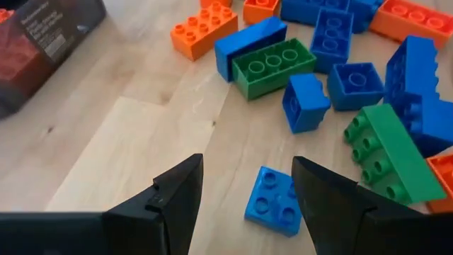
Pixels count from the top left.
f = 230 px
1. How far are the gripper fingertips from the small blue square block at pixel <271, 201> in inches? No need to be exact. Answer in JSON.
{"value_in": 2}
